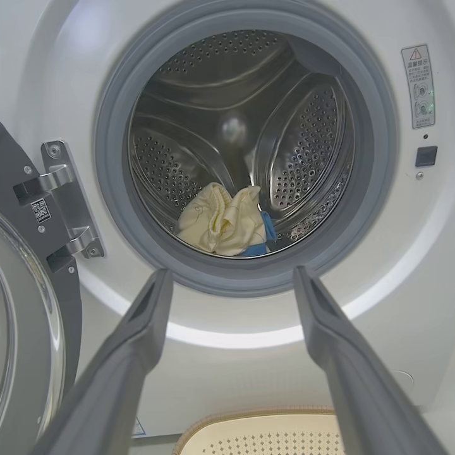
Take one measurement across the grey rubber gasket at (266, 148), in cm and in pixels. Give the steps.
Real size: about 32.5 cm
Endpoints: (93, 148), (396, 148)
Apparent size = 396 - 93 = 303 px
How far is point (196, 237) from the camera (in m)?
0.48
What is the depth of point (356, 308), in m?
0.42
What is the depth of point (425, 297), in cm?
39.6
